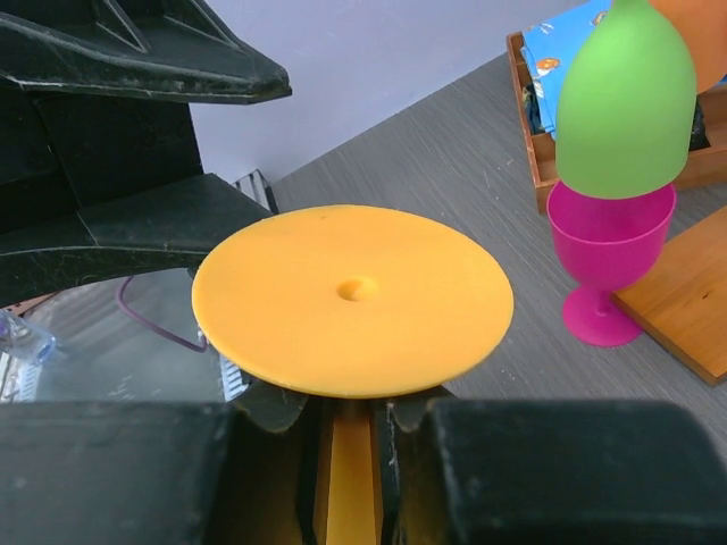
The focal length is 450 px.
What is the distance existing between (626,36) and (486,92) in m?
0.508

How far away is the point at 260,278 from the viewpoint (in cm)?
10.2

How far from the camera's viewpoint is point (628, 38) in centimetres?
23.9

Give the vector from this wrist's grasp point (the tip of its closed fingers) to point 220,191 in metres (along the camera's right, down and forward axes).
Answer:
(-0.049, -0.051, 0.019)

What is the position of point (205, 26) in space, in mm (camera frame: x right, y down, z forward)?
(-44, -73, 128)

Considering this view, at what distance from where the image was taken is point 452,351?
3.41 inches

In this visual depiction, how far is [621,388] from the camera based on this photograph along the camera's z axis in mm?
396

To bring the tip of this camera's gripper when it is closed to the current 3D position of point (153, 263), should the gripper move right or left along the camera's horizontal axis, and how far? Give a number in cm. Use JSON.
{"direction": "left", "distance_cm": 6.4}

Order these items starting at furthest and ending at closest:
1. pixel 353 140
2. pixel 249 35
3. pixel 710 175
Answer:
pixel 353 140 → pixel 249 35 → pixel 710 175

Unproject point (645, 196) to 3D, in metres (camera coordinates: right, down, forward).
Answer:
(0.210, -0.059, 0.321)

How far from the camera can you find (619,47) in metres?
0.242

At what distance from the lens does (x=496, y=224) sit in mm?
556

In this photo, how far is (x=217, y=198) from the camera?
0.164 metres

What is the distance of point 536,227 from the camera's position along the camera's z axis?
52.9cm

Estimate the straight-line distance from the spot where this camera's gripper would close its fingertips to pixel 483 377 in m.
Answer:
0.338

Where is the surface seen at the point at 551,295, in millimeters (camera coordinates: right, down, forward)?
(207, 19, 473)

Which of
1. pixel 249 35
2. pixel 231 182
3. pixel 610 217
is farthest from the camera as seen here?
pixel 231 182

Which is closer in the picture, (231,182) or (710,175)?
(710,175)

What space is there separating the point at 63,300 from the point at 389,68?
0.746 metres

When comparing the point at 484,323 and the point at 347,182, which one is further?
the point at 347,182

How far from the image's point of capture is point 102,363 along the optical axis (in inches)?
27.31

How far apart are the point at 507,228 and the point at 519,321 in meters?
0.131

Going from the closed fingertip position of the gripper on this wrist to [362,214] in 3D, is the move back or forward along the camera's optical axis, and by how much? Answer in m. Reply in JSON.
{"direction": "back", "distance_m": 0.018}

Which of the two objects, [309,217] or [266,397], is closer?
[266,397]

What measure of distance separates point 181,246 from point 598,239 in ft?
1.110

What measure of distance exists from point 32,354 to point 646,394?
88.7 cm
